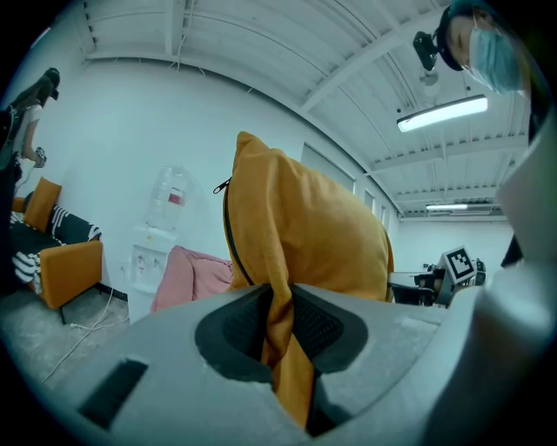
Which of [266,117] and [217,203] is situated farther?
[266,117]

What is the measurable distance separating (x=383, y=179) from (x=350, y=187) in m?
1.212

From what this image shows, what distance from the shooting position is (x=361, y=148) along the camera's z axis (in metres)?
2.071

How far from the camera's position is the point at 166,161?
0.935m

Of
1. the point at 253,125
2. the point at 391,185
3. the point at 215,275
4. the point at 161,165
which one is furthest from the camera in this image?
the point at 391,185

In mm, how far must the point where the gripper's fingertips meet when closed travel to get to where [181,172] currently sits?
1092

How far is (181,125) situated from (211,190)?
77.1 cm

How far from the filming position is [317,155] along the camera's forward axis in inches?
78.26

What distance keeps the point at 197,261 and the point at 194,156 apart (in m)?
1.040

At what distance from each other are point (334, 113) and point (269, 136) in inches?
43.39

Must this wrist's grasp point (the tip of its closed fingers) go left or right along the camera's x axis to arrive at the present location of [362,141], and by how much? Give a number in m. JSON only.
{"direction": "right", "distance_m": 1.476}

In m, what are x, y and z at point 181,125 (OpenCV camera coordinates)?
(-0.981, -0.965, 0.967)

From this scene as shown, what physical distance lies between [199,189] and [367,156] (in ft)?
9.670

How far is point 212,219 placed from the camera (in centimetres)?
116.2

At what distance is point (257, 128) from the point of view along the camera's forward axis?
1369 millimetres

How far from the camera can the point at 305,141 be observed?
1.781m

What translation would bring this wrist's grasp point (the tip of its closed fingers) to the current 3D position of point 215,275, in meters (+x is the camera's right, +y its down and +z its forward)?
(-0.318, 0.216, 0.469)

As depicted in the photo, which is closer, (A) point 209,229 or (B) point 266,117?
(A) point 209,229

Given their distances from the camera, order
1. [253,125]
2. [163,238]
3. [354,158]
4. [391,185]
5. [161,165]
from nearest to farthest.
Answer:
[163,238] → [161,165] → [253,125] → [354,158] → [391,185]

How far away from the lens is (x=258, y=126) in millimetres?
1381

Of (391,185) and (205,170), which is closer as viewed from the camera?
(205,170)

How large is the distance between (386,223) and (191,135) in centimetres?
478.7

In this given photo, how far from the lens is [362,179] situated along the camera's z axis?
2.570 metres

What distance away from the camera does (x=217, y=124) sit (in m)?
1.146

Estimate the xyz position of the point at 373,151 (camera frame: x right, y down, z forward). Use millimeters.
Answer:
(1811, -1328, 2018)

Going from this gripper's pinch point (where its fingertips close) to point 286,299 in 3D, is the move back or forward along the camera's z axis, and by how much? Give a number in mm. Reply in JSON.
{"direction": "back", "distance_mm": 22}

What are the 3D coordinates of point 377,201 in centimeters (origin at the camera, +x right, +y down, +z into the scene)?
(264.6, -51.0, 304.0)
